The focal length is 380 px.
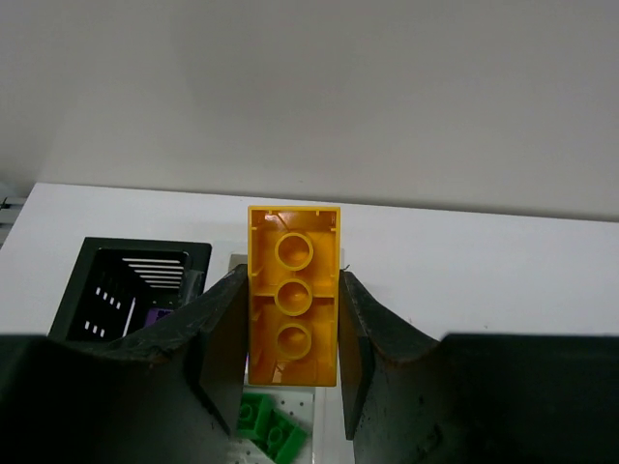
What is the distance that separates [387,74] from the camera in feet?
1.026

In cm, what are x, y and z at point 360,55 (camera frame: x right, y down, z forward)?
(4.0, -14.2, 29.8)

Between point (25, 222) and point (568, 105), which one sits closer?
point (568, 105)

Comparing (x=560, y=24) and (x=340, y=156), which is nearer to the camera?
(x=560, y=24)

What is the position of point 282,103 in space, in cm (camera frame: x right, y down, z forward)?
(-2.4, -12.1, 34.8)

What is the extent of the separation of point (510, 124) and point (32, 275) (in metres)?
0.537

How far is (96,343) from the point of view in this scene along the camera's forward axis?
0.315 metres

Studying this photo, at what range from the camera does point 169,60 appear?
1.036 ft

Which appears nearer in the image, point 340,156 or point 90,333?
point 90,333

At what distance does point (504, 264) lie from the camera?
440 mm

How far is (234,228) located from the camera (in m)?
0.466

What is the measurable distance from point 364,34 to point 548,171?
260 millimetres

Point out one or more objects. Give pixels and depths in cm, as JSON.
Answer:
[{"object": "yellow lego", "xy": [292, 309], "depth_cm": 13.2}]

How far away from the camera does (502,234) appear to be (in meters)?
0.459

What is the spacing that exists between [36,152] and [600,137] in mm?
603

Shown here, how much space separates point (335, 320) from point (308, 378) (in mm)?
23

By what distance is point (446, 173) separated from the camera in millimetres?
420

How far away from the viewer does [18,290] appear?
42.9cm
